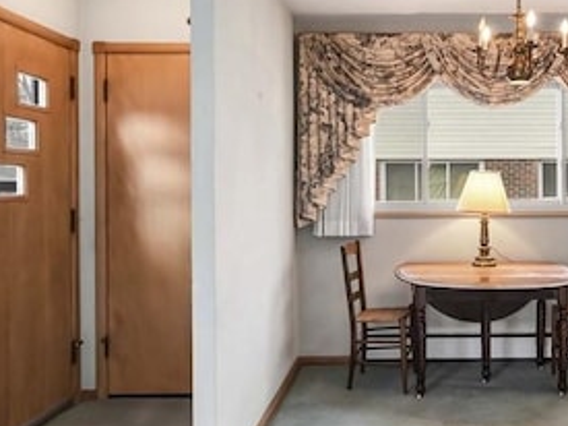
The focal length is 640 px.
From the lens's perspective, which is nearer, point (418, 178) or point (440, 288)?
point (440, 288)

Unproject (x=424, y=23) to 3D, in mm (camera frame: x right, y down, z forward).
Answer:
(937, -1262, 4123)

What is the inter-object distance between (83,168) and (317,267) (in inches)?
60.8

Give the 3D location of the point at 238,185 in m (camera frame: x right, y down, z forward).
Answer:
(-0.17, -0.12, 2.82)

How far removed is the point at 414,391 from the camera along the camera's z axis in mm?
3665

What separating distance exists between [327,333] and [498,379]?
3.93ft

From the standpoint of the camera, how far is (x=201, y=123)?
96.4 inches

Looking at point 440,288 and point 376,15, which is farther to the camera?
point 376,15

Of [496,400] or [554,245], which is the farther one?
[554,245]

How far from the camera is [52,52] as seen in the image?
3576 mm

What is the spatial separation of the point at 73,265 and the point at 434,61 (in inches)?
96.7

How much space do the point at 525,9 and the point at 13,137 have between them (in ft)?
9.66

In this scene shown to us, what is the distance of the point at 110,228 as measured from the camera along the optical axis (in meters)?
3.86

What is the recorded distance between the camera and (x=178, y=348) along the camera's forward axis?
3.86m

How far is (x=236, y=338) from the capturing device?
2781 millimetres

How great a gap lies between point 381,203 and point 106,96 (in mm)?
1814

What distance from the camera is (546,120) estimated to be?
4141 millimetres

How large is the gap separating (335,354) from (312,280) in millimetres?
528

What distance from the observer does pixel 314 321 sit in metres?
4.39

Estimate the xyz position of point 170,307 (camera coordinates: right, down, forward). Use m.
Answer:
(-0.60, 0.53, 3.84)

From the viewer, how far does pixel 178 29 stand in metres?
3.76
